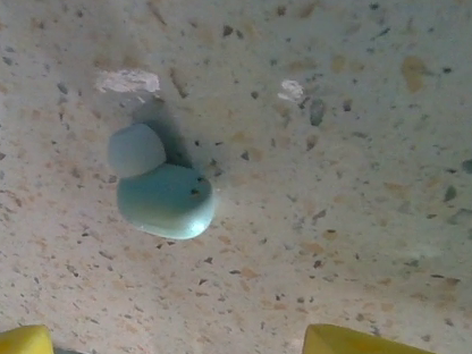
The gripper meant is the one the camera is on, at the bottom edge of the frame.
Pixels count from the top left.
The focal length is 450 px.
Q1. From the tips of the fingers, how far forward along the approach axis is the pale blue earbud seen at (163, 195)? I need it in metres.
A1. 0.011

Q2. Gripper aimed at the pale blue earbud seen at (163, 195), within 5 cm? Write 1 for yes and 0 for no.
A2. 1

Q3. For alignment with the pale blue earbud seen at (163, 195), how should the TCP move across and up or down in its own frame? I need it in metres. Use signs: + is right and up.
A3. [-0.003, 0.030]

